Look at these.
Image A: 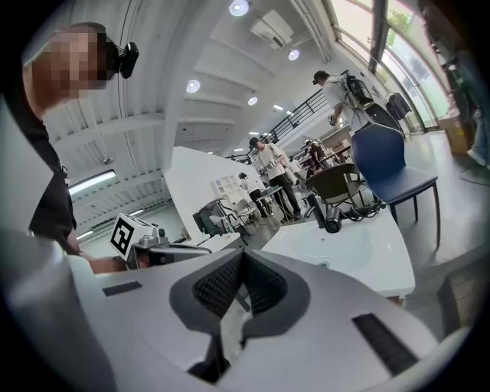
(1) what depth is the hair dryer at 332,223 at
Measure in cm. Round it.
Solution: Around 39 cm
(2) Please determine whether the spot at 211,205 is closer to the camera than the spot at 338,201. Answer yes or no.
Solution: No
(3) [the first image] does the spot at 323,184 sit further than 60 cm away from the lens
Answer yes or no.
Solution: Yes
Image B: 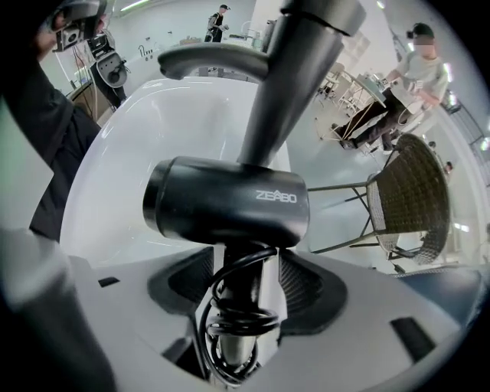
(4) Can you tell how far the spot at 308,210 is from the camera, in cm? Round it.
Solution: Around 9 cm
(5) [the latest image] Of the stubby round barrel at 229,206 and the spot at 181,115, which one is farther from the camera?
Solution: The spot at 181,115
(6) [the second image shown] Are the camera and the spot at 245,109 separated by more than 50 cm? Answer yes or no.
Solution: No
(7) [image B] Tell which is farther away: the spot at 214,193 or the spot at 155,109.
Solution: The spot at 155,109
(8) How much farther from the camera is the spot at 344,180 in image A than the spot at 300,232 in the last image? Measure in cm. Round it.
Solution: 67 cm
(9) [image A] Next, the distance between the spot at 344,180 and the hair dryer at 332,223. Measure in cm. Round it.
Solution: Around 62 cm
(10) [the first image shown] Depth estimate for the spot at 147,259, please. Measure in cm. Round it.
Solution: Around 14 cm
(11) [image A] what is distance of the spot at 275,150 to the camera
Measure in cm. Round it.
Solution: Around 193 cm
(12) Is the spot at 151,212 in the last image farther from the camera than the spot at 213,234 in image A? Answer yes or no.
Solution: No
